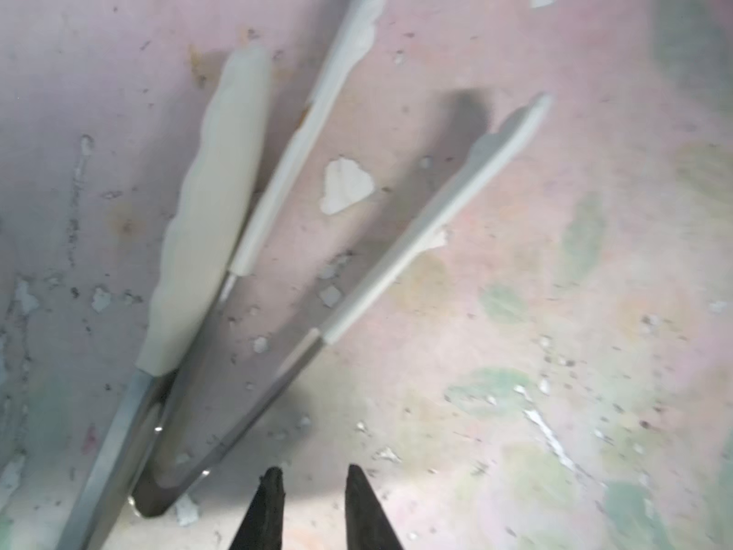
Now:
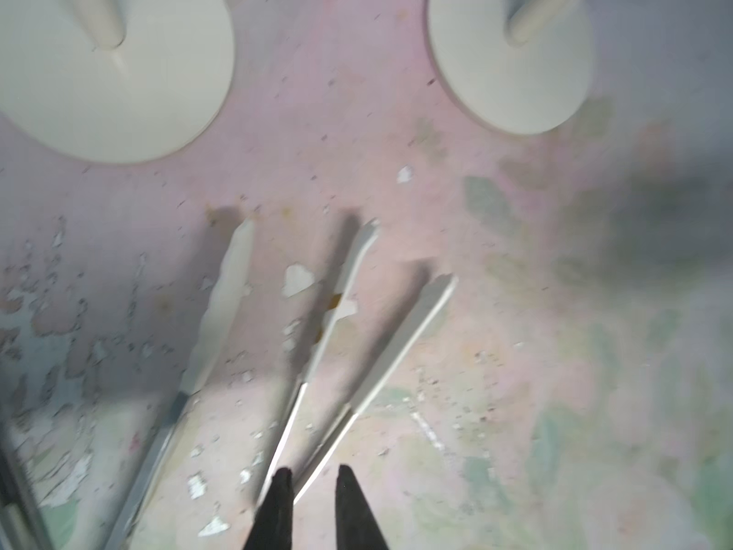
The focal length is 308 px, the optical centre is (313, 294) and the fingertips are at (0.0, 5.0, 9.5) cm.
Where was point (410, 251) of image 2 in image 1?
[544, 137]
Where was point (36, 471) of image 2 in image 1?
out of view
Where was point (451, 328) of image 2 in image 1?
[605, 275]
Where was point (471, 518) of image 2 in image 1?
out of view
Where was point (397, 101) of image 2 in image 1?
out of view
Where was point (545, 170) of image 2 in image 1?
out of view
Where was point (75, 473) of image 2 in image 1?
[3, 483]
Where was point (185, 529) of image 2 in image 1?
out of view
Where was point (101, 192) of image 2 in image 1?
[6, 20]
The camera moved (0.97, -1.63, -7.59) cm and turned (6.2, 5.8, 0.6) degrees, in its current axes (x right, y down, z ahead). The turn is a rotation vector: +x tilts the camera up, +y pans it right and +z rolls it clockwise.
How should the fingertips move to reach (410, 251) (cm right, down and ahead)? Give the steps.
In image 1: (544, 137)
Lens distortion: small
Without the rotation = (544, 137) rotated by (-6.2, -5.8, -0.6) degrees = (488, 183)
Disparity in x = 488 − 410 = 78 px
Pixels from centre = 488 − 313 = 175 px
Depth = (focal length × move right − pixels from centre × move ahead) ÷ disparity = (308 × 0.97 − 175 × (-7.59)) ÷ 78 = (298.76 − (-1328.25)) ÷ 78 = 1627.01 ÷ 78 = 20.9 cm
Right of the camera ≈ 6.6 cm
Down from the camera ≈ -2.7 cm
From the fingertips = (right, down, depth) − fingertips = (6.6, -2.7, 20.9) − (0.0, 5.0, 9.5) = (6.6, -7.7, 11.4) cm
Between the fingers? no
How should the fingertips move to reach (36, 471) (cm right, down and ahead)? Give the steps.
In image 1: out of view, so can't triangulate
Depth ≈ 16.1 cm
Right of the camera ≈ -14.5 cm
Down from the camera ≈ 8.6 cm
From the fingertips = (right, down, depth) − fingertips = (-14.5, 8.6, 16.1) − (0.0, 5.0, 9.5) = (-14.5, 3.6, 6.6) cm
Between the fingers? no
